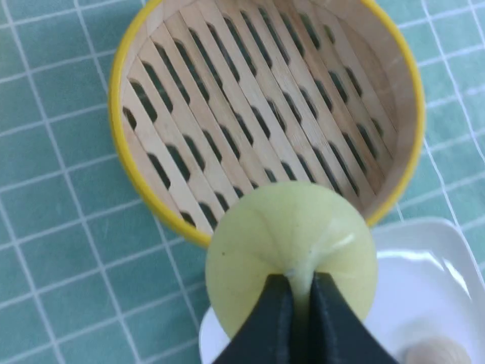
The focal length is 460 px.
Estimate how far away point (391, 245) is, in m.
0.37
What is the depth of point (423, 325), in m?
0.38
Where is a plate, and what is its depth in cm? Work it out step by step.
Location: (431, 299)
Edges: (439, 334), (442, 220)
Apparent span = √((442 − 439)² + (334 − 220)²) = 114 px
Actual span ≈ 9.6 cm
Distance from the camera = focal length × actual span ÷ apparent span = 460 × 9.6 ÷ 114 = 38.7 cm
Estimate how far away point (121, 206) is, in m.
0.33
